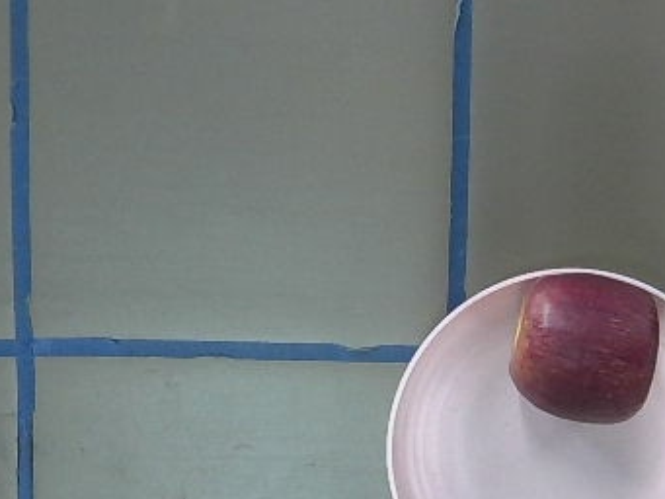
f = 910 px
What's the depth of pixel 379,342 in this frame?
~20.2 inches.

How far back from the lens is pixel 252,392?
~20.6 inches.

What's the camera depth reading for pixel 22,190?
~21.1 inches.

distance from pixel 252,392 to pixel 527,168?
~7.9 inches.

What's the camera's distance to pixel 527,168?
~19.8 inches.

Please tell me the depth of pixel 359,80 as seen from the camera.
~20.2 inches.

